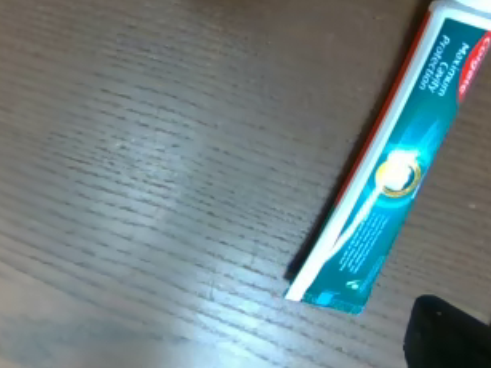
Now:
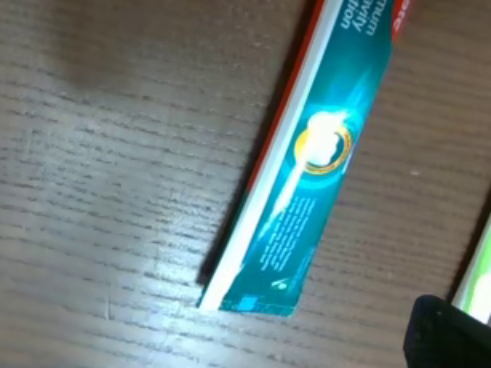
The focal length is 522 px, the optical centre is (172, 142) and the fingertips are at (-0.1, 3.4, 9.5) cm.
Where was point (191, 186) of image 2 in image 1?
[288, 198]
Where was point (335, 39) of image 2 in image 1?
[413, 96]
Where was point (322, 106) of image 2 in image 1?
[399, 145]
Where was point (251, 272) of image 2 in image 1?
[331, 271]
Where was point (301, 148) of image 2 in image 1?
[381, 175]
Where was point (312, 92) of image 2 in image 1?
[392, 134]
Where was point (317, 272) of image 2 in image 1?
[384, 281]
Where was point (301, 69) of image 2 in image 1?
[385, 117]
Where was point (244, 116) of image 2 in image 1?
[336, 148]
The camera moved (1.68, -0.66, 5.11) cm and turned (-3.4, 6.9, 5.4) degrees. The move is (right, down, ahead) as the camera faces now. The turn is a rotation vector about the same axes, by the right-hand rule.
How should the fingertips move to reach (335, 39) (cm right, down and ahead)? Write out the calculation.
Same point in image 1: (413, 96)
Lens distortion: small
Corrected for the turn = (413, 96) rotated by (3.4, -6.9, -5.4) degrees = (336, 49)
Disparity in y = 49 - 39 = 10 px
Pixels from centre = 49 - 142 = -93 px
Depth = (focal length · move down - pixels from centre · move ahead) / disparity = (522 · (-0.66) - (-93) · 5.11) / 10 = (-344.52 - (-475.23)) / 10 = 130.71 / 10 = 13.1 cm
Right of the camera = (x - centre x) · depth / focal length = (335 - 172) · 13.1 / 522 = 4.1 cm
Down from the camera = (y - centre y) · depth / focal length = (39 - 142) · 13.1 / 522 = -2.6 cm
Offset = (right, down, depth) - fingertips = (4.1, -2.6, 13.1) - (-0.1, 3.4, 9.5) = (4.2, -6.0, 3.6) cm
If I closed now, would that point be between the fingertips? no
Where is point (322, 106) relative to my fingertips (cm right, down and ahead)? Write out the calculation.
Same point in image 1: (399, 145)
Lens distortion: small
Corrected for the turn = (399, 145) rotated by (3.4, -6.9, -5.4) degrees = (326, 97)
Disparity in y = 97 - 106 = -9 px, too small to triangulate
Estimated depth ≈ 13.1 cm
Right of the camera = (x - centre x) · depth / focal length = (322 - 172) · 13.1 / 522 = 3.8 cm
Down from the camera = (y - centre y) · depth / focal length = (106 - 142) · 13.1 / 522 = -0.9 cm
Offset = (right, down, depth) - fingertips = (3.8, -0.9, 13.1) - (-0.1, 3.4, 9.5) = (3.9, -4.3, 3.6) cm
If I closed now, would that point be between the fingertips? no
